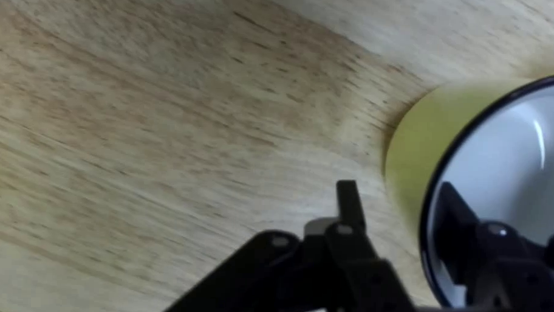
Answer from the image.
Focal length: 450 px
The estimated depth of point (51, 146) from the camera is 22.3 centimeters.
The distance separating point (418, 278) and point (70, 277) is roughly 18.1 centimeters.
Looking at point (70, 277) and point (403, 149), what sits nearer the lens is point (403, 149).
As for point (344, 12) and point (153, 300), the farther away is point (153, 300).
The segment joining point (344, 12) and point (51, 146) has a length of 15.3 centimeters.
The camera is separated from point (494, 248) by 11.2 centimeters.
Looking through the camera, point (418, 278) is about 23.2 centimeters away.
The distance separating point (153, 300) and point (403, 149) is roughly 15.0 centimeters.
